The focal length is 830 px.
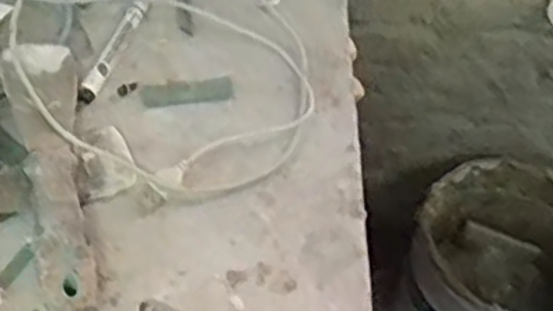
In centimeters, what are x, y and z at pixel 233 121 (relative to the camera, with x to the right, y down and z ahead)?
(-2.8, -2.1, 52.5)

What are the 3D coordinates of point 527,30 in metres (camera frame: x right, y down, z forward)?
(0.322, -0.161, 1.126)

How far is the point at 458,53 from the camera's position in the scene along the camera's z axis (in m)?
1.20

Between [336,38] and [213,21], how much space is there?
0.273 feet

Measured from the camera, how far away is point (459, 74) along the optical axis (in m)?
1.25

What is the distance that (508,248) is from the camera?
1.50 meters

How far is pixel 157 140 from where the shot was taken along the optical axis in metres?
0.51

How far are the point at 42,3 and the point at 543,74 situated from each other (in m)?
0.89

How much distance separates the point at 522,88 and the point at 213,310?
943mm

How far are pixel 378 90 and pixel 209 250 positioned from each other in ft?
2.71

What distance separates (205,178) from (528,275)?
1.11 metres

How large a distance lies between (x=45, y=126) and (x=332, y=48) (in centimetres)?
19.7

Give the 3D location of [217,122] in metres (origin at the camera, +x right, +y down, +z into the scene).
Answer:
(-0.038, -0.021, 0.524)

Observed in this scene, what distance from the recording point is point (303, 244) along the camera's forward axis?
48.0cm

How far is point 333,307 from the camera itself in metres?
0.46

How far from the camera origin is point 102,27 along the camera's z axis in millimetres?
556

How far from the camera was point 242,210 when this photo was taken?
0.49 meters

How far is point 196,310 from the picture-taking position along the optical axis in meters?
0.45
